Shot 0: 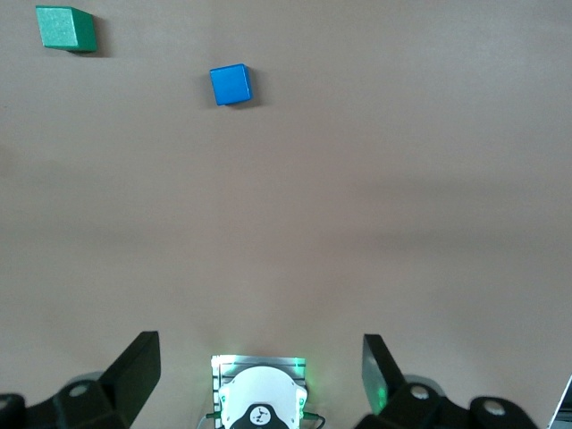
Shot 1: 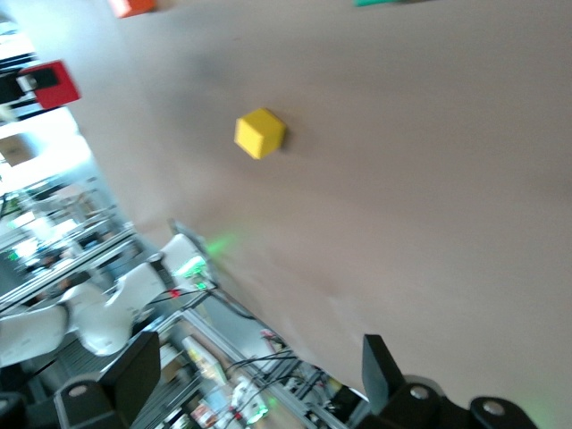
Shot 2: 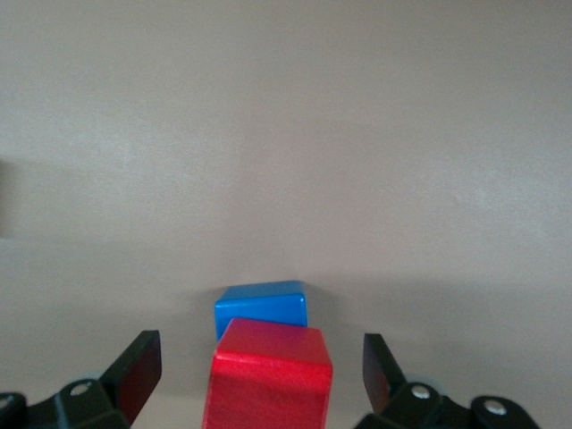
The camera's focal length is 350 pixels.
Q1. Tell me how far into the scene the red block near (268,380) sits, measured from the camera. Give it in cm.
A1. 13 cm

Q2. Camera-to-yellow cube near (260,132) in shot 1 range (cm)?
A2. 50 cm

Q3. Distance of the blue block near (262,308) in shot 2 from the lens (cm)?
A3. 19 cm

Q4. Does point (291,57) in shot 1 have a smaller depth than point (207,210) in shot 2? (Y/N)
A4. N

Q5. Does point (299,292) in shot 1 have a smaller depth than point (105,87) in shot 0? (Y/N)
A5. N

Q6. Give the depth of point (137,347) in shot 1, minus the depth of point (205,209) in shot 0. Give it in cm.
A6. -47 cm

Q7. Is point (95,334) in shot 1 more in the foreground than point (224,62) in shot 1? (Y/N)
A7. N

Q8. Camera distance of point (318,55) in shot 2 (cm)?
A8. 23 cm

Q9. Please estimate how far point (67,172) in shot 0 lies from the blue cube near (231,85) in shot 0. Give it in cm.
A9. 33 cm

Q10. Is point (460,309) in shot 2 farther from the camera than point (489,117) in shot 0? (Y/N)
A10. N

